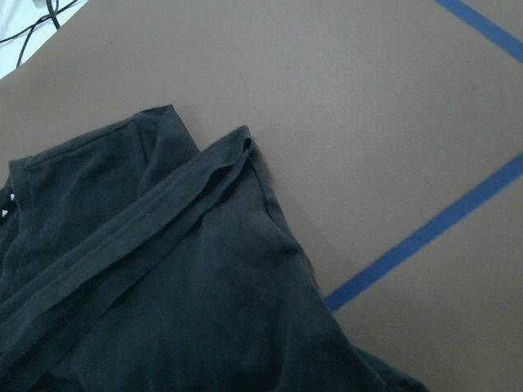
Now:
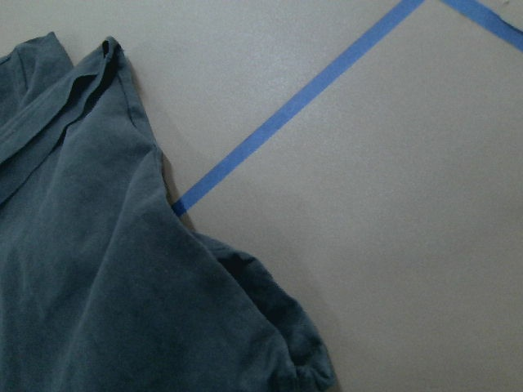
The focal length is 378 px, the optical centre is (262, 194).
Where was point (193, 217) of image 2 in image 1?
[338, 322]
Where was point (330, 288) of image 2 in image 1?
out of view
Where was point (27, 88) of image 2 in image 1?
[147, 161]
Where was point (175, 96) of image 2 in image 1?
[309, 189]
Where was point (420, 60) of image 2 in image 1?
out of view
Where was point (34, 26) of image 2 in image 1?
[146, 92]
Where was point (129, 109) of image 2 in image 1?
[266, 202]
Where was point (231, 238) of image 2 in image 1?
[385, 351]
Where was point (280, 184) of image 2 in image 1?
[435, 301]
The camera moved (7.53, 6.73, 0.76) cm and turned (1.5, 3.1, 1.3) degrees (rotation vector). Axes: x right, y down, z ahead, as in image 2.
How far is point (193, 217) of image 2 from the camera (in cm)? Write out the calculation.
In image 1: (338, 322)
Lens distortion: small
Without the rotation = (338, 322) rotated by (-1.5, -3.1, -1.3) degrees = (321, 330)
Disparity in x = 321 − 193 = 128 px
Pixels from centre = 321 − 262 = 59 px
Depth = (focal length × move right − pixels from centre × move ahead) ÷ disparity = (378 × 7.53 − 59 × 0.76) ÷ 128 = (2846.34 − 44.84) ÷ 128 = 2801.5 ÷ 128 = 21.9 cm
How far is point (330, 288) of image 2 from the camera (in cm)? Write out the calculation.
In image 1: out of view, so can't triangulate
Depth by eye ≈ 17.7 cm
